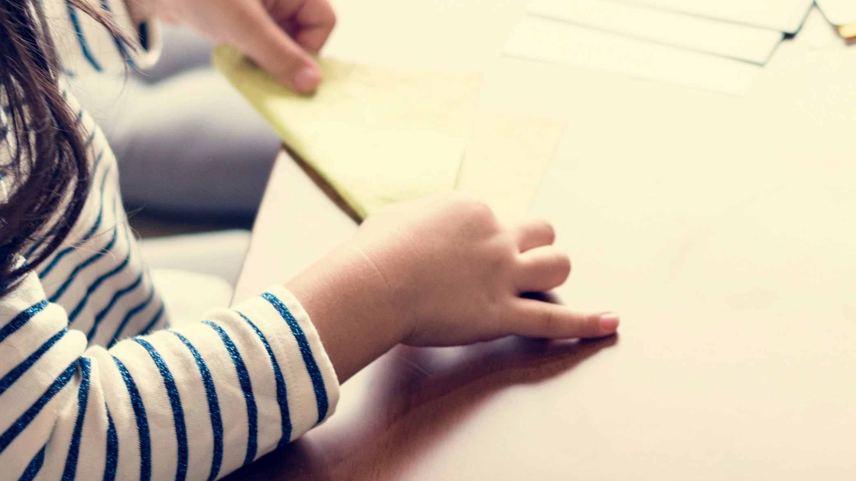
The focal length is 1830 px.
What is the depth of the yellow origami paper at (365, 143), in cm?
86.2
